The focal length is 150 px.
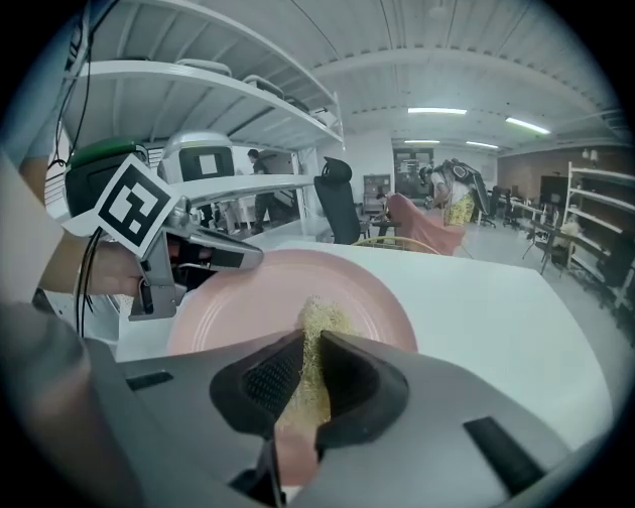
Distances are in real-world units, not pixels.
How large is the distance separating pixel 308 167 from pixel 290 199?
273.7 centimetres

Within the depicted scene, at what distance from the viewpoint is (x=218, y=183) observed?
413 millimetres

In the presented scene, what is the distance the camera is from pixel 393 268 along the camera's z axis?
317mm

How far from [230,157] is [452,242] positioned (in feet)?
5.509

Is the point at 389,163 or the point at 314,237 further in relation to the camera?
the point at 389,163

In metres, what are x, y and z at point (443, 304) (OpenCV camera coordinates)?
(0.207, 0.082, 0.201)

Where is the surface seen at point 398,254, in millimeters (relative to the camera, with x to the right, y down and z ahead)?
(210, 1, 368)

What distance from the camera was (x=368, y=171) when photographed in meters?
4.340

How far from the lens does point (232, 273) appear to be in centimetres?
19.3

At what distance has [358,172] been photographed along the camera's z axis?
174.44 inches

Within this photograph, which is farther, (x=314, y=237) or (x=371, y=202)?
(x=371, y=202)

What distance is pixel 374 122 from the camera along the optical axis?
3.321m

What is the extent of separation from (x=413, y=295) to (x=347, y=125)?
16.536 feet

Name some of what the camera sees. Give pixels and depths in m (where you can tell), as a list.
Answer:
- sponge (315, 330)
- plate (248, 298): 0.200 m

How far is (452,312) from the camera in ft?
0.604

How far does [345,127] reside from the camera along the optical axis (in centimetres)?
370.2

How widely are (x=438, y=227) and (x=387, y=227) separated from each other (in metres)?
0.453

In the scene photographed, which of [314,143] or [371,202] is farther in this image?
[371,202]
